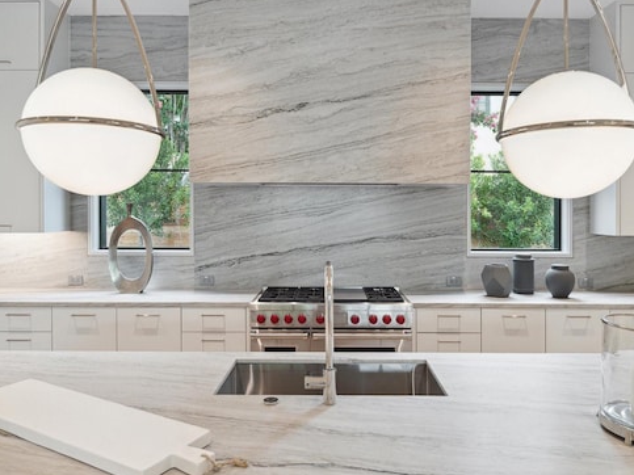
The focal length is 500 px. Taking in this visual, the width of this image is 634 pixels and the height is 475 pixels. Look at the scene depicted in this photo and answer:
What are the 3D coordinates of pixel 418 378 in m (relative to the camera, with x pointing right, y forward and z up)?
(0.37, 1.81, -0.51)

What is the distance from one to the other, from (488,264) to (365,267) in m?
0.85

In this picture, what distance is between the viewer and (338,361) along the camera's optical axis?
71.9 inches

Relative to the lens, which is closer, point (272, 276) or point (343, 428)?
point (343, 428)

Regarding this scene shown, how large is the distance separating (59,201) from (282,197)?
1.55 metres

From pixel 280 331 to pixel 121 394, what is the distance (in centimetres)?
147

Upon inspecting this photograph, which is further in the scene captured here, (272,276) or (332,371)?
(272,276)

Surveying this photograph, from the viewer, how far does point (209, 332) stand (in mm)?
3038

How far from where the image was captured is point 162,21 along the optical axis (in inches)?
142

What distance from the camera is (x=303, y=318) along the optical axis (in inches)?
115

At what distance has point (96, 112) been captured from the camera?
1.14m

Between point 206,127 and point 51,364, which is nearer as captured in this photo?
point 51,364

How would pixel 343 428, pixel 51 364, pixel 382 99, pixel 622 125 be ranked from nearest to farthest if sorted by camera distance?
1. pixel 622 125
2. pixel 343 428
3. pixel 51 364
4. pixel 382 99

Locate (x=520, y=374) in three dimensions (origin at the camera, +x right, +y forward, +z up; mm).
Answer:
(681, 1667, -458)

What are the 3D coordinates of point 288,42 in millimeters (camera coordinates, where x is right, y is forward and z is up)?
(-179, 3088, 1216)

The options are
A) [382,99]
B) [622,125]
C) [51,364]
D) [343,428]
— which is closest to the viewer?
[622,125]

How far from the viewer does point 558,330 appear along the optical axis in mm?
2983

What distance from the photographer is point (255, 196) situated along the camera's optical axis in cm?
359

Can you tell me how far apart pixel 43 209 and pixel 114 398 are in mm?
2283

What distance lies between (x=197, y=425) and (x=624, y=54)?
3346 mm

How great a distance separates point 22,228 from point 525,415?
320cm

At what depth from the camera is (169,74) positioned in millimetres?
3620

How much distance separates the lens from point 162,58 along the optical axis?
361cm
